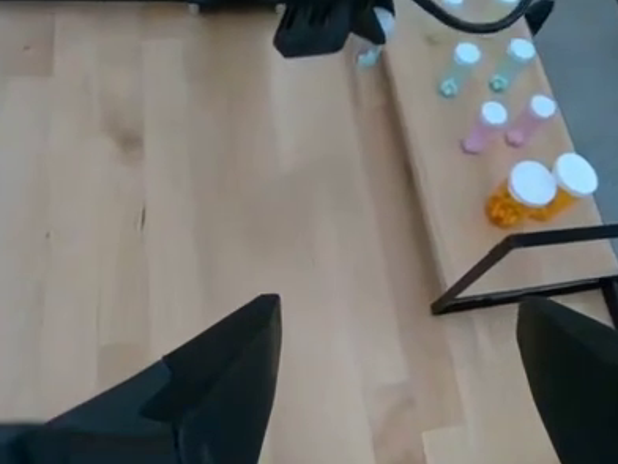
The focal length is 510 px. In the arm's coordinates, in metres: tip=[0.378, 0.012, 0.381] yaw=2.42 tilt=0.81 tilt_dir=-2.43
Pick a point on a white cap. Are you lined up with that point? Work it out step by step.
White cap: pixel (576, 177)
Going straight down, the gripper lands at: (293, 432)
Error right in the picture ~ 0.249 m
Error up in the picture ~ 0.220 m
Picture right, in the arm's axes = (cos(yaw), sin(yaw)) = (cos(2.42), sin(2.42)) = (-0.751, 0.661)
Picture up, in the arm's axes = (-sin(yaw), cos(yaw)) = (-0.661, -0.751)
Move = error right * picture right + error up * picture up = 0.249 * (-0.751, 0.661) + 0.220 * (-0.661, -0.751) = (-0.332, -0.001) m
New position = tip + move = (0.378, 0.012) + (-0.332, -0.001) = (0.046, 0.011) m
Length of the move = sqrt((-0.332)**2 + (-0.001)**2) = 0.332 m
Lined up (within 0.02 m)? 0.332 >= 0.02, so no
